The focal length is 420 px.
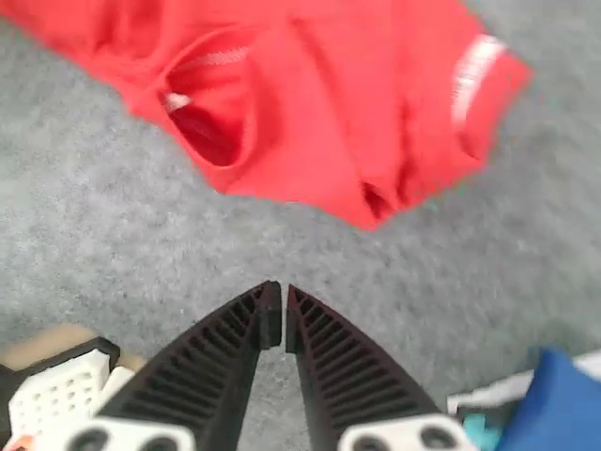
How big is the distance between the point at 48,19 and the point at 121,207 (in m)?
0.09

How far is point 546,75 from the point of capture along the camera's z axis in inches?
8.88

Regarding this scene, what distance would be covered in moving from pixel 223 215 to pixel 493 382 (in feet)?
0.68

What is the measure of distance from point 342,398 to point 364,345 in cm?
1.9

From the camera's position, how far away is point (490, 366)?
0.914 feet

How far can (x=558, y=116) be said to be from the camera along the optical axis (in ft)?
0.76

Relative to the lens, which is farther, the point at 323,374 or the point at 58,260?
the point at 58,260

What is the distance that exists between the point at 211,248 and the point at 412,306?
0.413ft

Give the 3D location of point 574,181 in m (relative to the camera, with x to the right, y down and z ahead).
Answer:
(0.152, -0.025, 0.244)

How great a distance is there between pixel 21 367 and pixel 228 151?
18.7cm

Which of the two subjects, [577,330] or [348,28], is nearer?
[348,28]

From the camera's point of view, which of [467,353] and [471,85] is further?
[467,353]

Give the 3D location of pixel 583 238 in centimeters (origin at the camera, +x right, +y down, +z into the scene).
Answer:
(16.4, 0.7, 25.5)

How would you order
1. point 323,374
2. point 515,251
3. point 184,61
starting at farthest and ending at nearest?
point 515,251
point 184,61
point 323,374

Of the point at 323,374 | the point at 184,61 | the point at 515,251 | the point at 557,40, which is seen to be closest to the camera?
the point at 323,374

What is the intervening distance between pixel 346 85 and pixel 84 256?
0.554 feet

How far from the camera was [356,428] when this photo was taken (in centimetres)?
7.7

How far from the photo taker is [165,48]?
19.6 cm

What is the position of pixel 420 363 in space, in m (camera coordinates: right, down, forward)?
(0.071, 0.088, 0.274)

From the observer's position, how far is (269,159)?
0.21 m

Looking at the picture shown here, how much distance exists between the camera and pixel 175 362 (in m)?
0.09

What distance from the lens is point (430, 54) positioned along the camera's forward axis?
7.74 inches

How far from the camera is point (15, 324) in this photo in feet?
0.80
